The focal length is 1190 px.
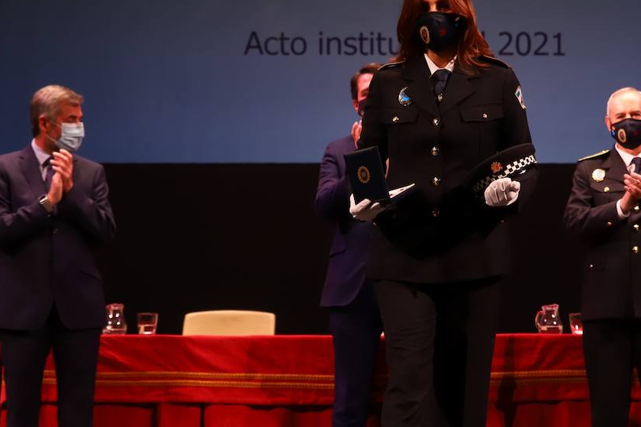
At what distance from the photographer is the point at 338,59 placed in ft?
20.9

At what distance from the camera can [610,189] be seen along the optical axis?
452cm

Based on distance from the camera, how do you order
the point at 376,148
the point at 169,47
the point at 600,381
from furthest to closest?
the point at 169,47
the point at 600,381
the point at 376,148

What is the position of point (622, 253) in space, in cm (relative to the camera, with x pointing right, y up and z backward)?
(113, -15, -438)

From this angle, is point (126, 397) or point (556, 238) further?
point (556, 238)

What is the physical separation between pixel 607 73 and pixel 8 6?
3193mm

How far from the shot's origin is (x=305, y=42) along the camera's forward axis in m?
6.38

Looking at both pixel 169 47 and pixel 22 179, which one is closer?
pixel 22 179

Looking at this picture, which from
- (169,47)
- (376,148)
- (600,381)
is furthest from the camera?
(169,47)

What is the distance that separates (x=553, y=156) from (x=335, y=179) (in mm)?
2015

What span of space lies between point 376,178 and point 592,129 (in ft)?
11.0

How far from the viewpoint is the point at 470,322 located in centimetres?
327

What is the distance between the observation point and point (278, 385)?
186 inches

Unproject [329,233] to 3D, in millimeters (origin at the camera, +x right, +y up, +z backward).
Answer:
(52, -113, -6538)

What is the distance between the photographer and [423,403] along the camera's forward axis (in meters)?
3.16

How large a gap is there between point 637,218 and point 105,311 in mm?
2089

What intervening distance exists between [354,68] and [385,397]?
11.2 ft

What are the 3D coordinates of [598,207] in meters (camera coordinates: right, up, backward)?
(1.05, 0.02, -4.44)

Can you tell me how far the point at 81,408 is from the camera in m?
4.47

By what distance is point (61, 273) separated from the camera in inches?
176

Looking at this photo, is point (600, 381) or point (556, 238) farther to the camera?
point (556, 238)

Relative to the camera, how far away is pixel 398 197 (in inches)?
125

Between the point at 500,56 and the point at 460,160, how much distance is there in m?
3.06
